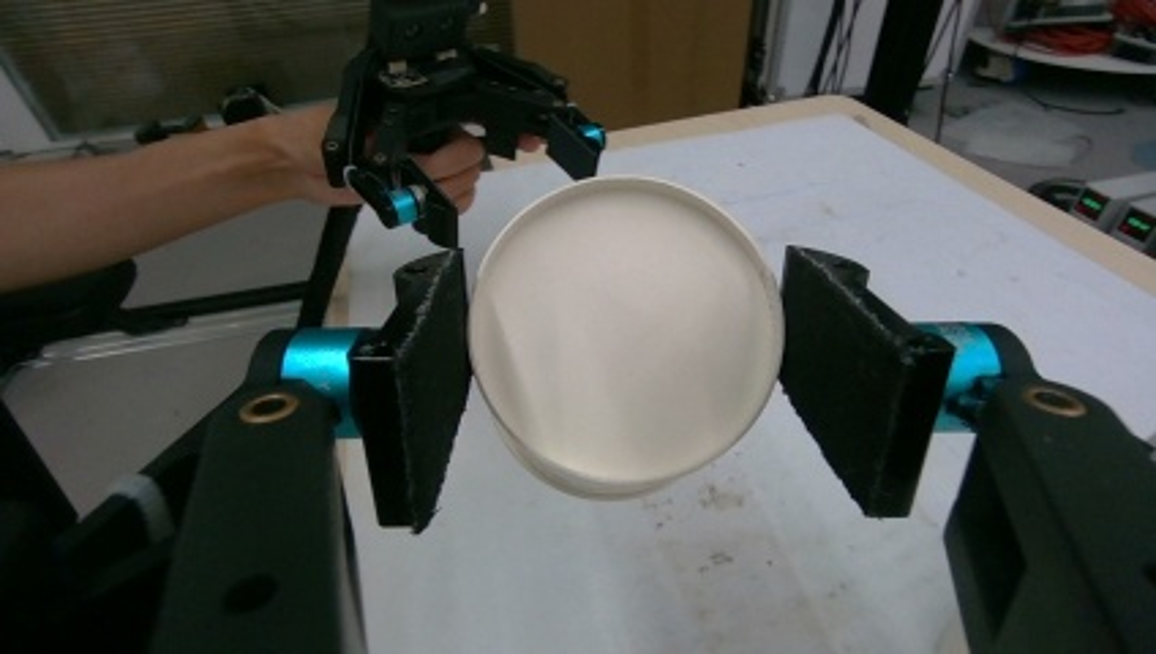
Can you estimate how wide the paper cup actually is? Tell me briefly.
Answer: 5.4 centimetres, roughly.
In this picture, how far from the camera is the paper cup? Tell me briefly.
Answer: Looks like 10.4 centimetres.
